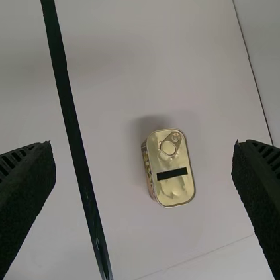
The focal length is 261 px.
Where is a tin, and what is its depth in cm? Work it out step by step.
Location: (172, 188)
Edge pixels: (160, 130), (175, 206)
Size in the image = sqrt((175 - 160)**2 + (206 - 130)**2) = 77 px
True size ~ 10.1 cm
Depth = focal length * true size / size in the image = 261 * 10.1 / 77 = 34.2 cm
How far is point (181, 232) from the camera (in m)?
0.380
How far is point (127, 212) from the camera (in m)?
0.365
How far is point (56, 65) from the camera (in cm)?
36.9
